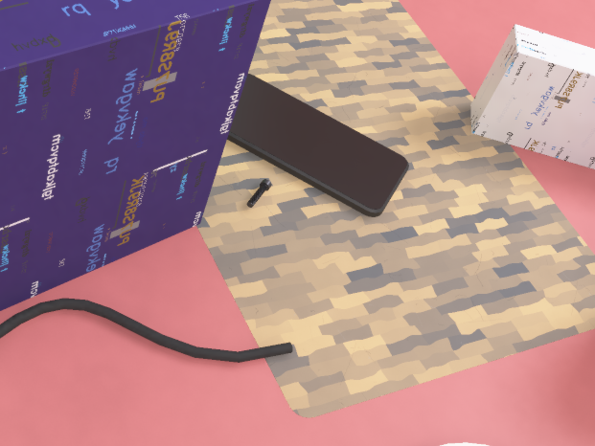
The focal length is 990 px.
(1) dist the phone seen at (316, 147) to the bolt seen at (259, 192), in centimetres? No need to be exact.
Solution: The bolt seen at (259, 192) lies at a distance from the phone seen at (316, 147) of about 7cm.
(2) dist the spot at (543, 43) to the box seen at (587, 107), in centimetres? No need to be exact.
Solution: The box seen at (587, 107) lies at a distance from the spot at (543, 43) of about 7cm.
(3) dist the spot at (173, 153) to the spot at (394, 42), in centimetres? No need to be exact.
Solution: The spot at (394, 42) lies at a distance from the spot at (173, 153) of about 36cm.
(4) dist the spot at (121, 257) to the spot at (297, 417), in centimetres? No need to be exact.
Solution: The spot at (297, 417) lies at a distance from the spot at (121, 257) of about 16cm.
(5) dist the spot at (164, 128) to the spot at (25, 237), in centimetres? No need to be exact.
Solution: The spot at (25, 237) lies at a distance from the spot at (164, 128) of about 10cm.
